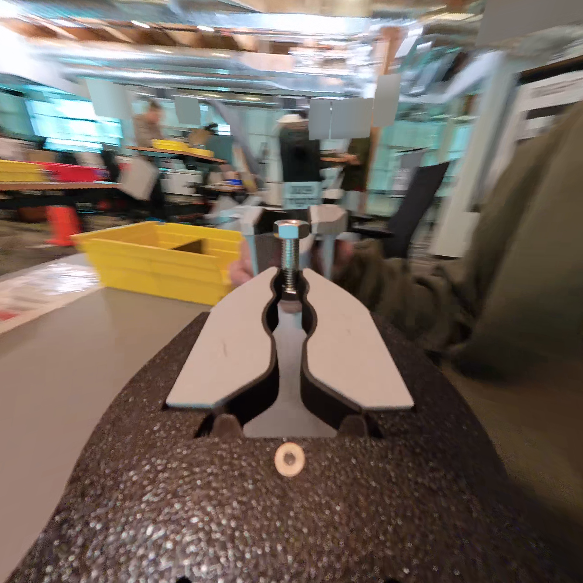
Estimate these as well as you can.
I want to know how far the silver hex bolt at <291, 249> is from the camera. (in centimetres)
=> 12.6 cm
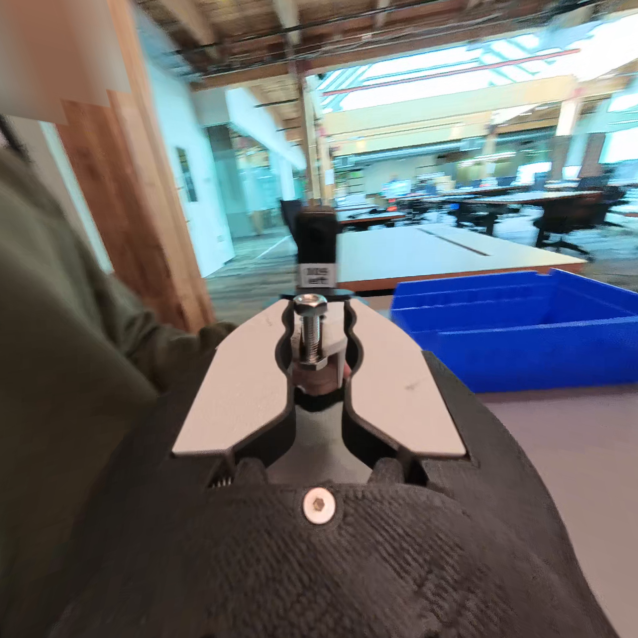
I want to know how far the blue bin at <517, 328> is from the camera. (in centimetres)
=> 30.3 cm
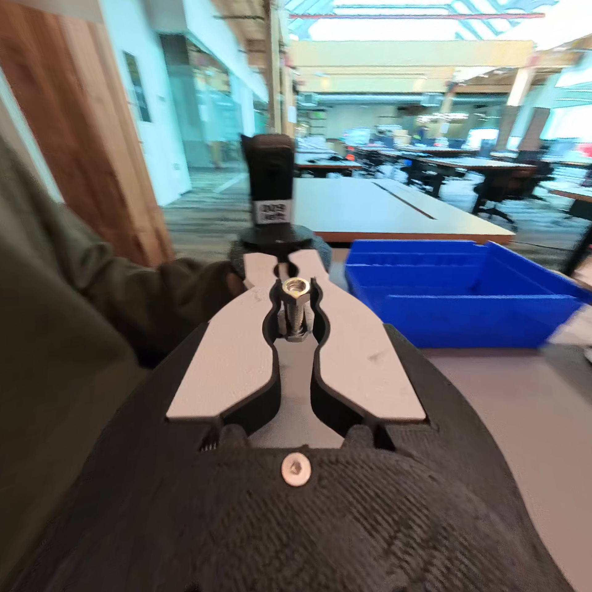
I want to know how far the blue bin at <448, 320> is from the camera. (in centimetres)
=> 34.7 cm
